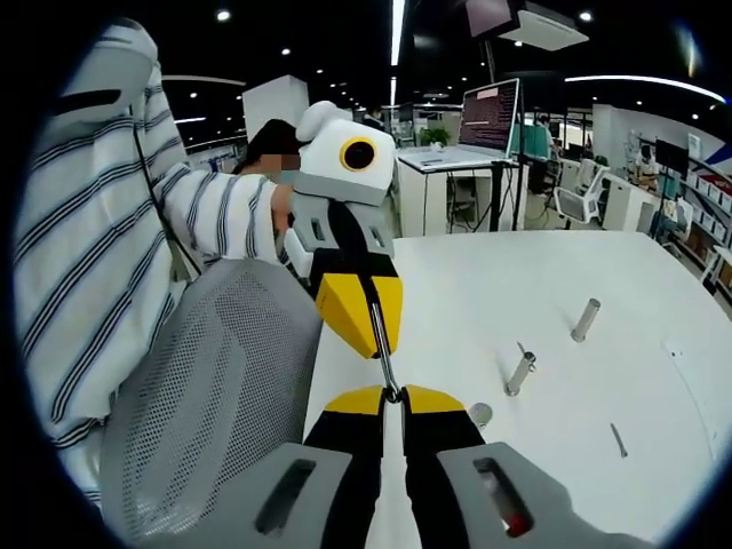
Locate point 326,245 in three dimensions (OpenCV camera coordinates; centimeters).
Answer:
(-3.4, -2.2, 14.7)

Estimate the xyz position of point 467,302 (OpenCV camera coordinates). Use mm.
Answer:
(134, 35, 362)

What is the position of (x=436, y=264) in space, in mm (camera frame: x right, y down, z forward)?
(106, -30, 463)

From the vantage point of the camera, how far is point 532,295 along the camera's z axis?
354 mm

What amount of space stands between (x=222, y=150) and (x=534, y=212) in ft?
17.481

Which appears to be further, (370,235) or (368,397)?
(370,235)

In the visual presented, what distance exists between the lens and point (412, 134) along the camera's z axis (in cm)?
402.0

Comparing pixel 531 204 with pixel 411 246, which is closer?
pixel 411 246

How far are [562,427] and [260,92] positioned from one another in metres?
4.295

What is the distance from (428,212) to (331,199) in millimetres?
1889

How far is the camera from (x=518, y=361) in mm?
257

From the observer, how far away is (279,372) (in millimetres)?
265

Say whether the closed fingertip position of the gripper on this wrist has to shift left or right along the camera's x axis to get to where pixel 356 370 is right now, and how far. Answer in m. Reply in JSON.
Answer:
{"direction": "left", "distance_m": 0.035}

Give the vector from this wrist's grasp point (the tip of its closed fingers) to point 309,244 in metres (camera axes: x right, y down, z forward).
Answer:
(-0.048, -0.083, 0.015)

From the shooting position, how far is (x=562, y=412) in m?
0.184

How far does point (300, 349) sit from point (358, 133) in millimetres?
274

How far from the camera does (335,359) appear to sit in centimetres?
29.6

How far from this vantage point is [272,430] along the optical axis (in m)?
0.214

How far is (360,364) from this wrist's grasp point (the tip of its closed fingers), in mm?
170

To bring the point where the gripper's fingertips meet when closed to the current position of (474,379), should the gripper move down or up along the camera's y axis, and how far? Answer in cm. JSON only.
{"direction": "down", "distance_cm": 5.3}

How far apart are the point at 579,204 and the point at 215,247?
2.364 metres

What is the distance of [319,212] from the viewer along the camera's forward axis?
16.7 centimetres

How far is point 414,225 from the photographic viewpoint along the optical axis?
213.3 centimetres

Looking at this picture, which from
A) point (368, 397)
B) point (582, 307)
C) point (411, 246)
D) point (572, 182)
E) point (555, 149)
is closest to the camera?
point (368, 397)

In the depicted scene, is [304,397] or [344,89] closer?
[304,397]

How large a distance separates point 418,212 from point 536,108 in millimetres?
1374

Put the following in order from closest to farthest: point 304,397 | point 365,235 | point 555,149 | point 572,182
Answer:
point 365,235
point 304,397
point 572,182
point 555,149
